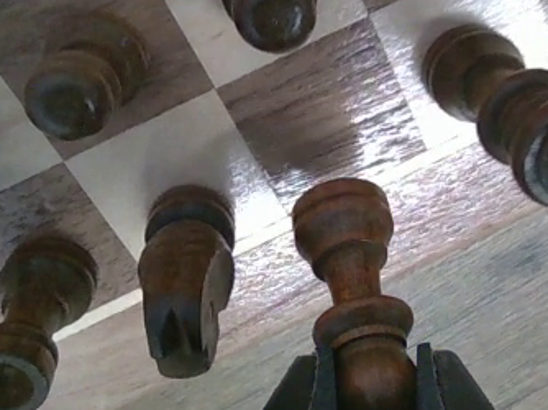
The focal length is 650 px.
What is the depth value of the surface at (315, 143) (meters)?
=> 0.123 meters
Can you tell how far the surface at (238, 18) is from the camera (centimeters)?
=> 8.7 centimeters
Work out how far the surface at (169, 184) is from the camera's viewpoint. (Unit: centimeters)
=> 12.6 centimeters
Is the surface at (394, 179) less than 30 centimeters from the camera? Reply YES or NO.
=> YES
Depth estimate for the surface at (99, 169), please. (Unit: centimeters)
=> 12.4 centimeters
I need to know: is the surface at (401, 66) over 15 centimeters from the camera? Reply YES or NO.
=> NO
